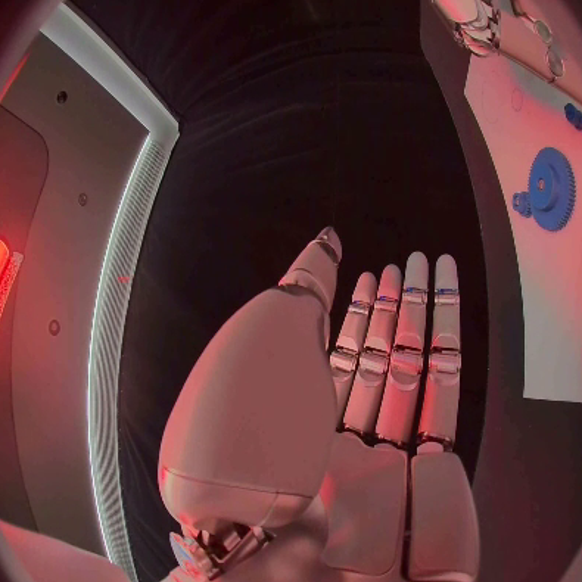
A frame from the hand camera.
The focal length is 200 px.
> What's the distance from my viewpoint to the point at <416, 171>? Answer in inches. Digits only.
22.7
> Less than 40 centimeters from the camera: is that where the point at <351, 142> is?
No.
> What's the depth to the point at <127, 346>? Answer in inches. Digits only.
38.3
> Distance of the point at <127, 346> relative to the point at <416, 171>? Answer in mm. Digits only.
1587
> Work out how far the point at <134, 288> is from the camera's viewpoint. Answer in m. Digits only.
1.030
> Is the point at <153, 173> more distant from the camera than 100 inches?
No.
